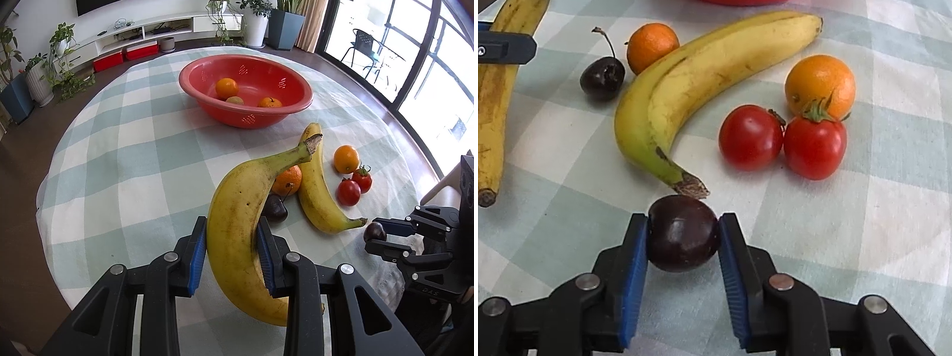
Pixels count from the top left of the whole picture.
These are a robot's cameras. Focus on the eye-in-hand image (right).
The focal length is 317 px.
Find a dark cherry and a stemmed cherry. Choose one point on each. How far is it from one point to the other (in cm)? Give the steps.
Dark cherry: pixel (682, 231), depth ≈ 10.6 cm
Stemmed cherry: pixel (603, 79), depth ≈ 19.0 cm
Offset across the image ≈ 8.5 cm
Depth offset = 19.0 − 10.6 = 8.4 cm
Straight-line distance = √(offset across the image² + depth offset²) = √(8.5² + 8.4²) = 12.0 cm
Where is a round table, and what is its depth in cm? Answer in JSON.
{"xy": [939, 94], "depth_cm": 16.1}
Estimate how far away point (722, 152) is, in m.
0.15
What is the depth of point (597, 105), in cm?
20.1
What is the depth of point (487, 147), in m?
0.15
